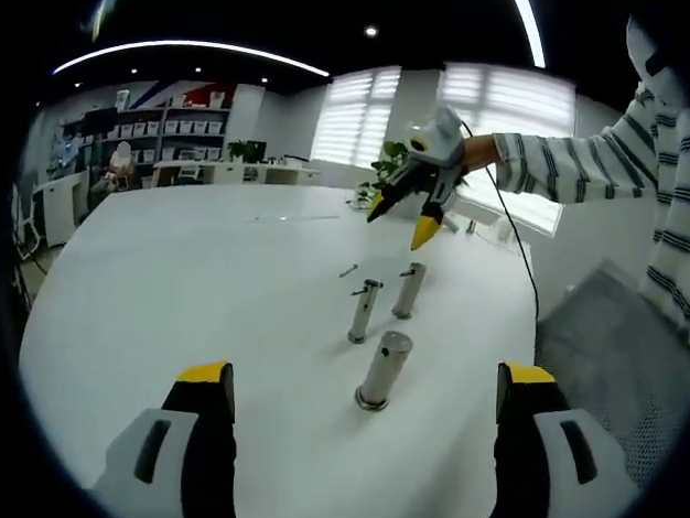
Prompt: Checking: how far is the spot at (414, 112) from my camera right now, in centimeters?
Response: 247.7 centimeters

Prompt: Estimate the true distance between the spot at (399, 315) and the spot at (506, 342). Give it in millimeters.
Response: 162 millimeters

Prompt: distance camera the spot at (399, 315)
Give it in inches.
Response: 10.6 inches

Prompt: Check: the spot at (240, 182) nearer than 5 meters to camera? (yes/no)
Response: Yes

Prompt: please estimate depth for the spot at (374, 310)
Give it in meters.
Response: 0.274 meters

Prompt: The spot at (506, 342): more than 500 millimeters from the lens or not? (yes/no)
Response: No

